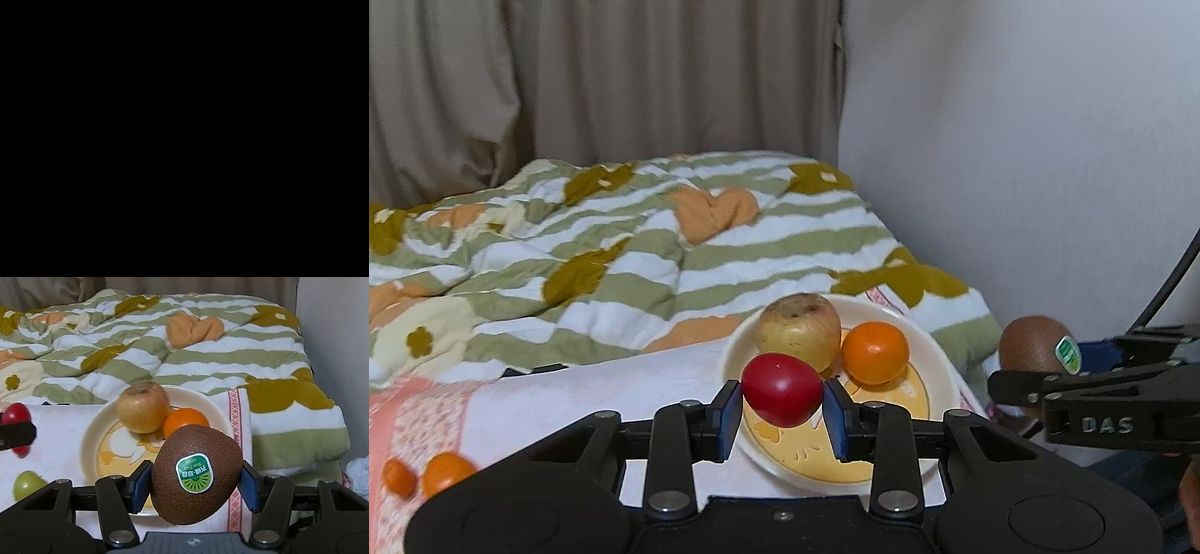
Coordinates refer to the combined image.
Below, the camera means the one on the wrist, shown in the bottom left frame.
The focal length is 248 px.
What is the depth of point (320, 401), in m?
0.48
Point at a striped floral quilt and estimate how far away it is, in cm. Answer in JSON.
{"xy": [140, 349], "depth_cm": 77.1}
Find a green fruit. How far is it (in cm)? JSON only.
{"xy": [27, 484], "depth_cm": 24.1}
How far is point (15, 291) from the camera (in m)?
1.18
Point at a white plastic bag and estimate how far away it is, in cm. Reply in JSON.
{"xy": [368, 474], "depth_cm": 52.6}
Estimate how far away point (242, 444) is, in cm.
32.0
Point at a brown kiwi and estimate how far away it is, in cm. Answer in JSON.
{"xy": [197, 474], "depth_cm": 11.5}
